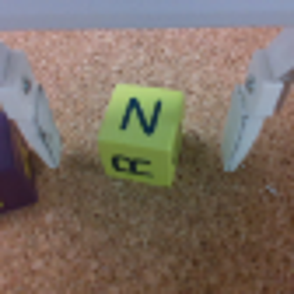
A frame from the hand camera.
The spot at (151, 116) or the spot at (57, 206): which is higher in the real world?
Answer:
The spot at (151, 116)
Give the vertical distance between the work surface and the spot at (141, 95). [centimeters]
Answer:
About 3.6 cm
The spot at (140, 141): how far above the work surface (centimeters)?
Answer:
About 3.5 cm
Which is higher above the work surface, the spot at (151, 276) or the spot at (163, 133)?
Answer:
The spot at (163, 133)
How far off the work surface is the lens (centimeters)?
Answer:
About 16.4 cm
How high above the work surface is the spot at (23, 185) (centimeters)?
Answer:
About 1.9 cm
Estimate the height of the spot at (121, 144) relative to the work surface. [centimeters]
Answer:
About 3.4 cm
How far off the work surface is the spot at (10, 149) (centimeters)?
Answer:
About 3.4 cm
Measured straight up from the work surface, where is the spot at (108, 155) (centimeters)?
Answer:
About 2.3 cm
